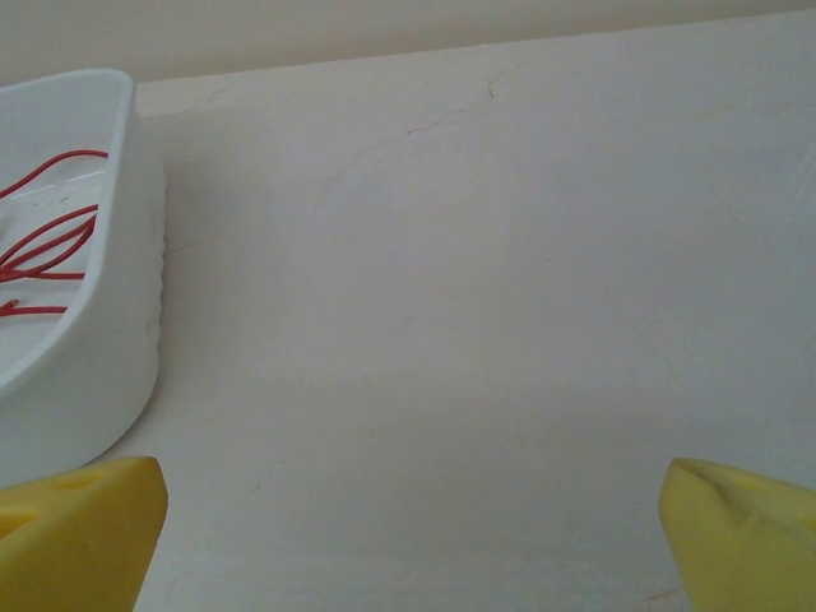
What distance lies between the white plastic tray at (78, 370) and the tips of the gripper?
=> 12.6 centimeters
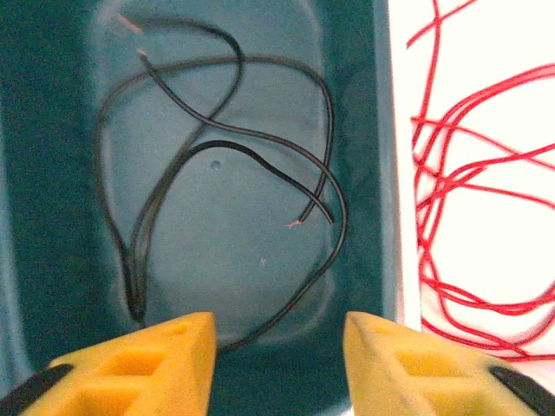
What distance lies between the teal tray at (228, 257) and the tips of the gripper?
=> 11.4 centimeters
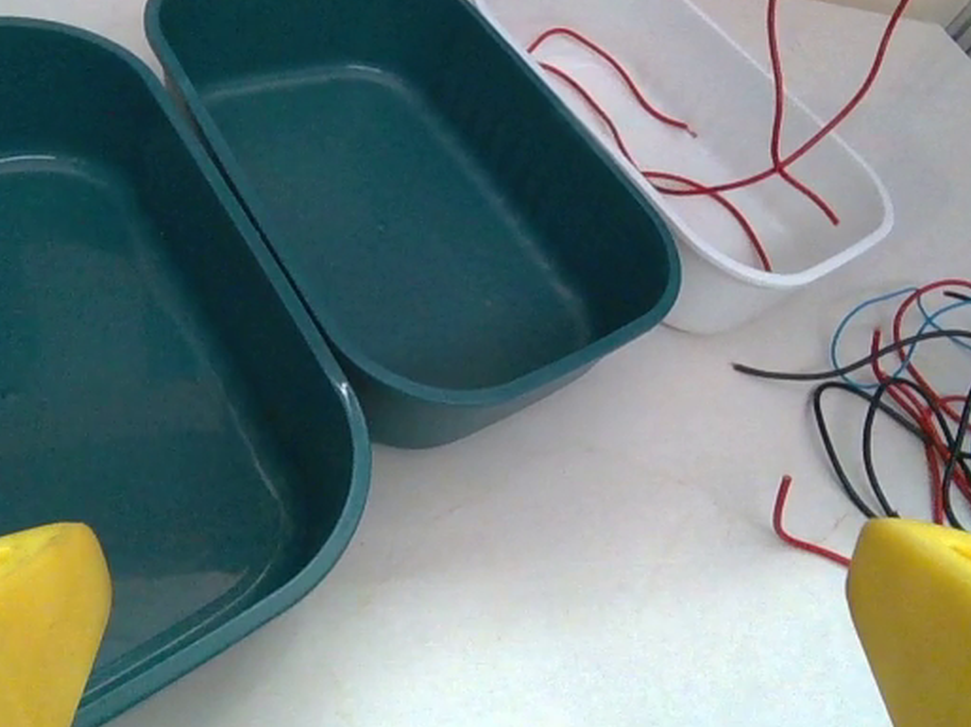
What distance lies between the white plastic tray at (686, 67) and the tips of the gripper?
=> 44.4 centimeters
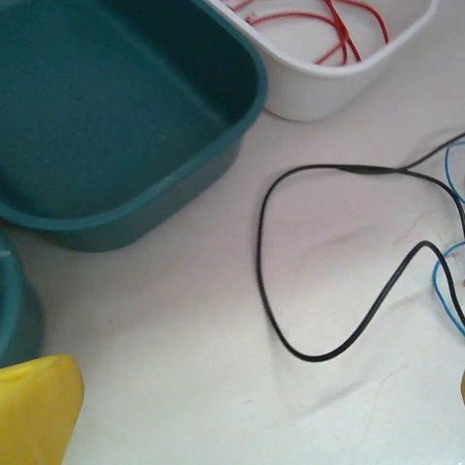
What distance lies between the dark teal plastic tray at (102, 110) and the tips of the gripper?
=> 23.5 centimeters
